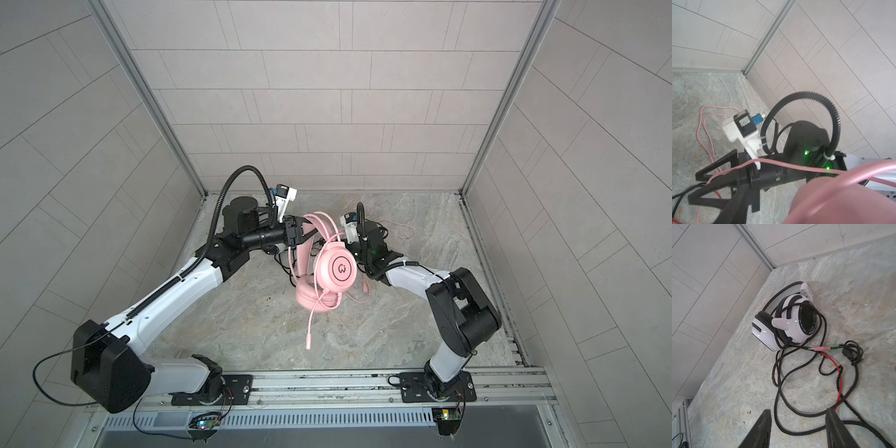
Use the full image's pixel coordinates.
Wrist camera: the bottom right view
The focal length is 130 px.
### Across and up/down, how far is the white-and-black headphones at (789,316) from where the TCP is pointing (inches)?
0.5 inches left, then 0.9 inches up

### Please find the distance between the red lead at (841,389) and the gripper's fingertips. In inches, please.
5.6 inches

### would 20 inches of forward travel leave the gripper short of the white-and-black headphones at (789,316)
No

